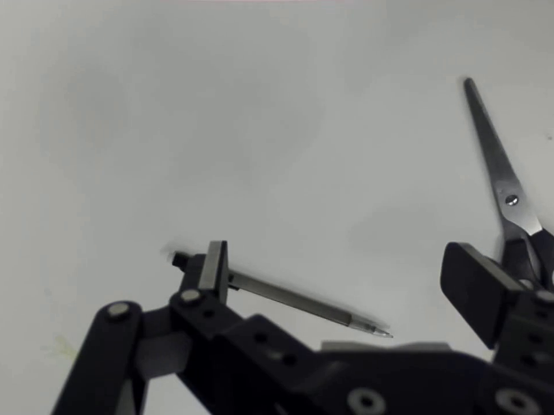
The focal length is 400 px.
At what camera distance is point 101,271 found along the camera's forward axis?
0.861ft

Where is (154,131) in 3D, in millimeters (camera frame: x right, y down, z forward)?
(-69, -43, 219)

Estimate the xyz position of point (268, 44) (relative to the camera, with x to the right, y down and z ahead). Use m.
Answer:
(-0.004, -0.082, 0.197)

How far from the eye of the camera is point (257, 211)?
0.235 meters

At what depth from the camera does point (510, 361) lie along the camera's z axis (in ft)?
0.281

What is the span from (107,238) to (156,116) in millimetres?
91

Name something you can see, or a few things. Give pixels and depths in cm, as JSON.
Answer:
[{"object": "pen", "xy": [290, 297], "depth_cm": 25.6}, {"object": "table", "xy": [261, 116], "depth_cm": 21.2}, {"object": "scissors", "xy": [512, 199], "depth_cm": 21.9}]

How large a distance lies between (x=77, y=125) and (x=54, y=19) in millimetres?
55

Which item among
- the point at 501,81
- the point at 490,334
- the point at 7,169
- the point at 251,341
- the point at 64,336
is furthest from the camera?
the point at 64,336

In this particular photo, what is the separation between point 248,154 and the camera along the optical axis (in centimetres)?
22.1

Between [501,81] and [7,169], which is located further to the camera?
[7,169]

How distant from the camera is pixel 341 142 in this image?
215 millimetres

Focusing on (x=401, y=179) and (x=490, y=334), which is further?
(x=401, y=179)

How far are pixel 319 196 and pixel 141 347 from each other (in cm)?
14.8

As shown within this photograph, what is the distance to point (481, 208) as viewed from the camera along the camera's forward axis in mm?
224

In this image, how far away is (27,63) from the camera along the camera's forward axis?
208 mm

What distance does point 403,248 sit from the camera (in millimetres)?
238

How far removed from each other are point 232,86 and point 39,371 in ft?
0.913
